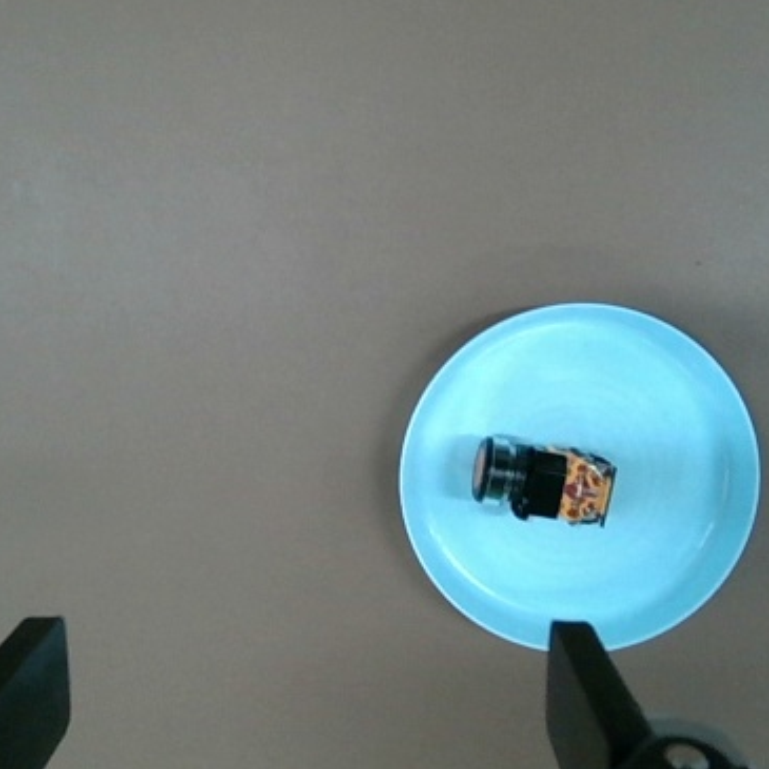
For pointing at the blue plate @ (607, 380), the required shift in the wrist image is up.
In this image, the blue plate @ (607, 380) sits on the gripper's right.
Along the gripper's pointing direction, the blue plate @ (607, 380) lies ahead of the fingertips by 26.8 cm.
